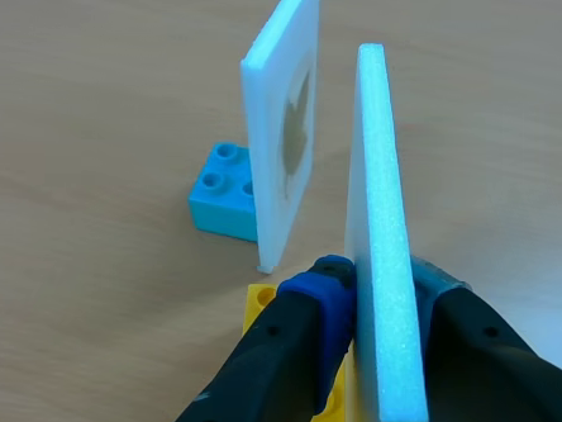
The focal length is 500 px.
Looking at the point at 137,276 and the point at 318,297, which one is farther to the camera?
the point at 137,276

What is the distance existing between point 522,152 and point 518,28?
0.109 metres

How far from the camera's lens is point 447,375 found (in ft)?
0.308

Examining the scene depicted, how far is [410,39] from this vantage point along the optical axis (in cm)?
28.5

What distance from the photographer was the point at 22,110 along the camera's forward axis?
246 mm

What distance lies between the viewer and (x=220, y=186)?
0.627ft

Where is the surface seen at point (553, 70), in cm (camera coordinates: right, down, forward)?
(15.6, -8.1, 27.7)

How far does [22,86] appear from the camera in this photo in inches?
10.06

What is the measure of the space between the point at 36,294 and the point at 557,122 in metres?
0.252

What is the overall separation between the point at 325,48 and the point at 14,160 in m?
0.162

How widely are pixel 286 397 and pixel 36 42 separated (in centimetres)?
26.1

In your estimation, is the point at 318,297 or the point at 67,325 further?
the point at 67,325

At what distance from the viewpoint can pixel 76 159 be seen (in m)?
0.228

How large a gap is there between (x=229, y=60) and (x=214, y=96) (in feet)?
0.095

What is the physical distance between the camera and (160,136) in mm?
238

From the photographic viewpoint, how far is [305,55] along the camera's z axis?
16.5 centimetres

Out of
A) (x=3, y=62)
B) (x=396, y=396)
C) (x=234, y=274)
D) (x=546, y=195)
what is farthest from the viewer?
(x=3, y=62)

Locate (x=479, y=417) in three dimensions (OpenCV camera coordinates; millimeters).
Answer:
(35, 36, 82)

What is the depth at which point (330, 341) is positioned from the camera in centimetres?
10.5

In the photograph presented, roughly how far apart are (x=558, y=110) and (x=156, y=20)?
0.224 m

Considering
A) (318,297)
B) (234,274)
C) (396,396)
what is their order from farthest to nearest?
(234,274)
(318,297)
(396,396)

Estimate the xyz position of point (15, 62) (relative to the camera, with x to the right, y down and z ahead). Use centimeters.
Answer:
(-13.1, -7.3, 26.7)

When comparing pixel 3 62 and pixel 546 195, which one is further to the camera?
pixel 3 62
